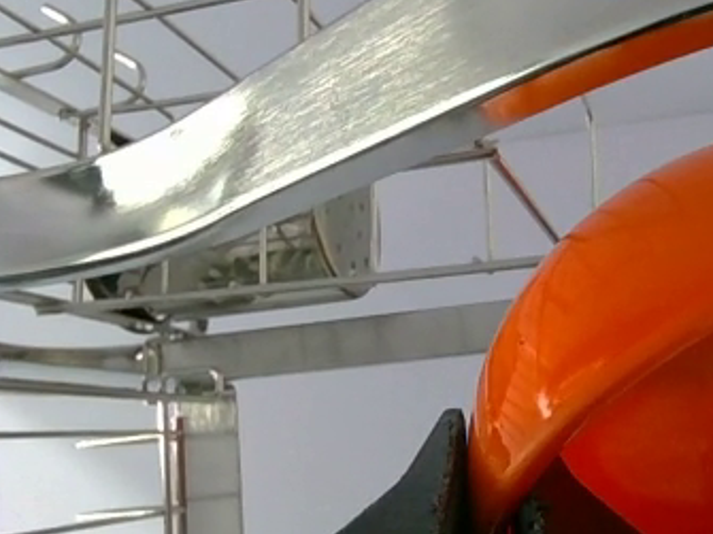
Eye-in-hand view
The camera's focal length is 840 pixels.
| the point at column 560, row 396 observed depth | 9.9 cm |
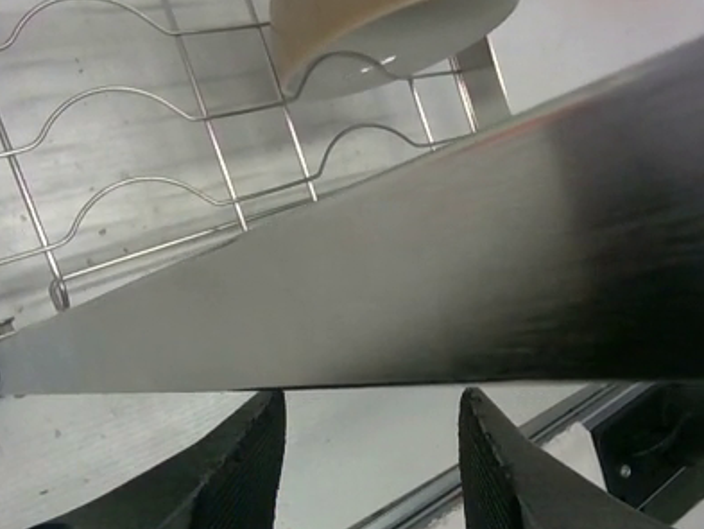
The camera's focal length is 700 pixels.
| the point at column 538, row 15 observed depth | 53.0 cm |
